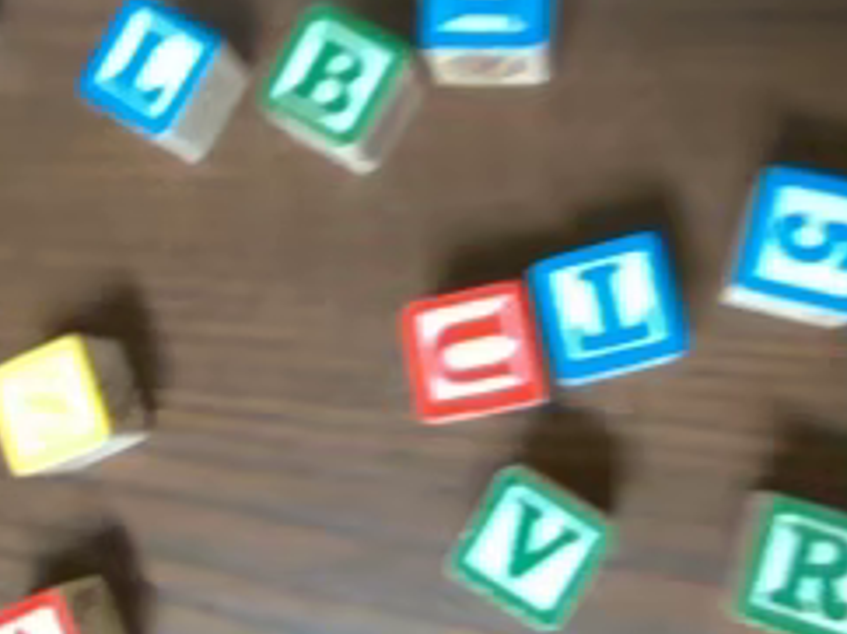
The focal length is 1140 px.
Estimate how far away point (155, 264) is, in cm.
33.2
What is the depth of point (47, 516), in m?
0.34
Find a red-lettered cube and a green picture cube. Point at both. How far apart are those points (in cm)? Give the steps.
Red-lettered cube: pixel (470, 331), depth ~ 27.9 cm
Green picture cube: pixel (820, 558), depth ~ 25.7 cm
Gap across the image ~ 9.3 cm
Depth gap = 27.9 - 25.7 = 2.2 cm
Straight-line distance = sqrt(gap across the image**2 + depth gap**2) = sqrt(9.3**2 + 2.2**2) = 9.6 cm
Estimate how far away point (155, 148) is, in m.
0.33
